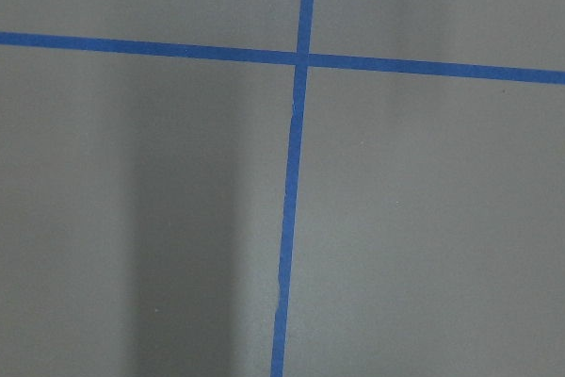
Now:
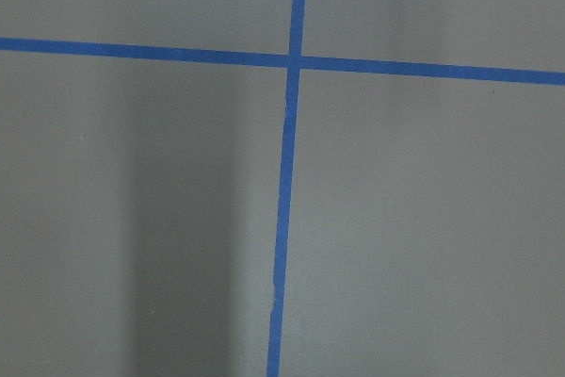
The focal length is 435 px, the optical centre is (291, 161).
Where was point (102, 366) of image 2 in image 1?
[105, 364]
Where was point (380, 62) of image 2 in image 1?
[389, 61]
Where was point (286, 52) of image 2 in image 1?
[294, 49]
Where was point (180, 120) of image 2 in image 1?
[186, 117]
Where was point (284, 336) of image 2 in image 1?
[289, 334]
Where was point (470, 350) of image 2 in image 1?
[475, 350]
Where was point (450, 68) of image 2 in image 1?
[458, 67]
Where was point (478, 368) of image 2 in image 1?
[483, 369]
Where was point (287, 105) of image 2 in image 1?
[294, 102]
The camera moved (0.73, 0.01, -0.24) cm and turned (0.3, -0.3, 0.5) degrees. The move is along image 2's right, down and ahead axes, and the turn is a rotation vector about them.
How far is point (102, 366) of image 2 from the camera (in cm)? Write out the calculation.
Match in image 1: (105, 364)
Lens distortion: small
With the camera's turn undone = (105, 364) rotated by (-0.3, 0.3, -0.5) degrees = (109, 368)
Parallax in x = 109 - 102 = 7 px, too small to triangulate
Estimated depth ≈ 37.3 cm
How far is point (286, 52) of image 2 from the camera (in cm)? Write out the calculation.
Match in image 1: (294, 49)
Lens distortion: small
With the camera's turn undone = (294, 49) rotated by (-0.3, 0.3, -0.5) degrees = (295, 51)
Parallax in x = 295 - 286 = 9 px, too small to triangulate
Estimated depth ≈ 35.3 cm
